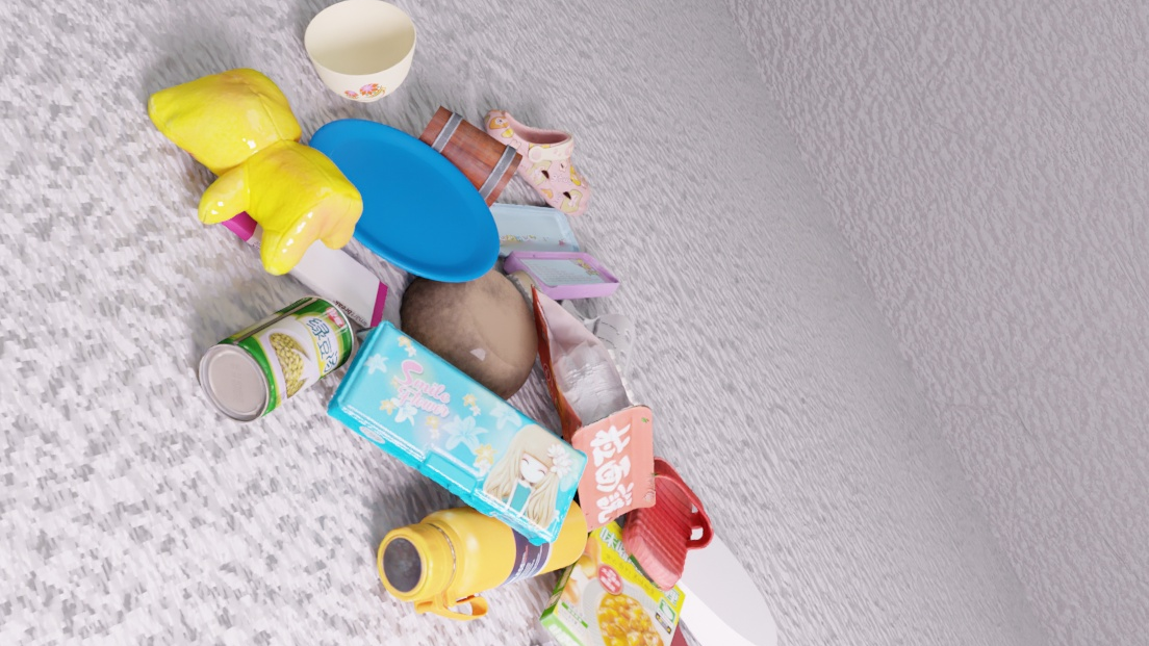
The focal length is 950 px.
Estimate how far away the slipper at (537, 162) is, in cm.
129.7
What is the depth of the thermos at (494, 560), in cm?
85.8
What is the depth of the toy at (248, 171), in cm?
81.9
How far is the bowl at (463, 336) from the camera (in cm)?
100.2
